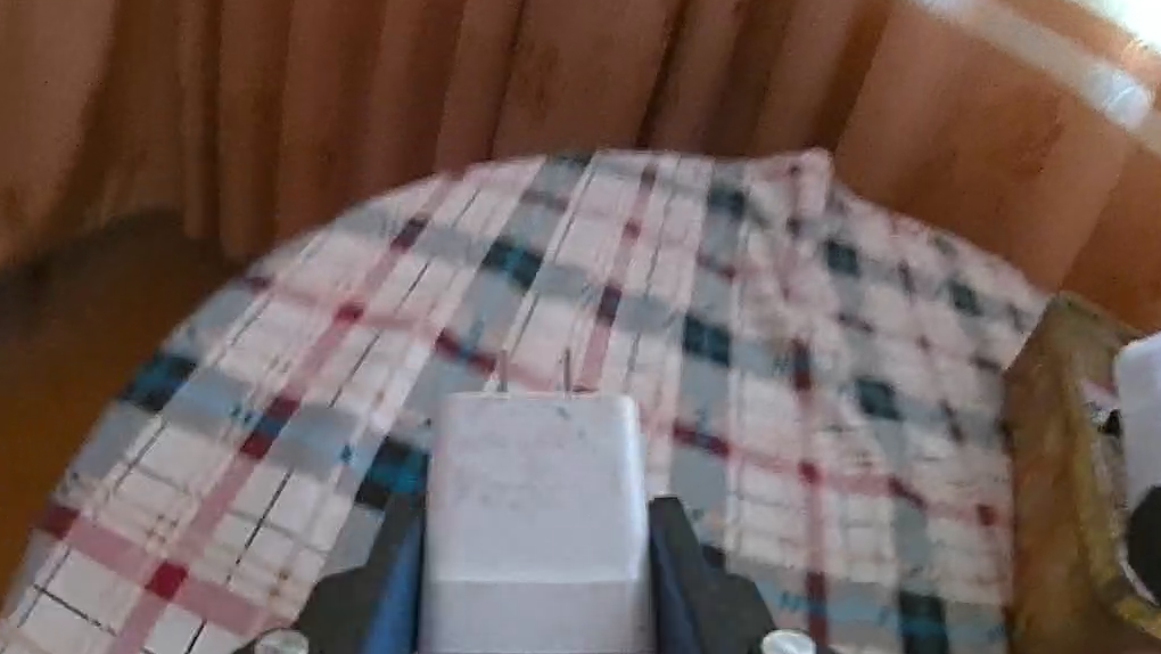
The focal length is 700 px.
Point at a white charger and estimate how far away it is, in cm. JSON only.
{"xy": [538, 509], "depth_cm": 10.9}
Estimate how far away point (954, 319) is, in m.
0.322
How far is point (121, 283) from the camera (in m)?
1.012
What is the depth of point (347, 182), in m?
0.837
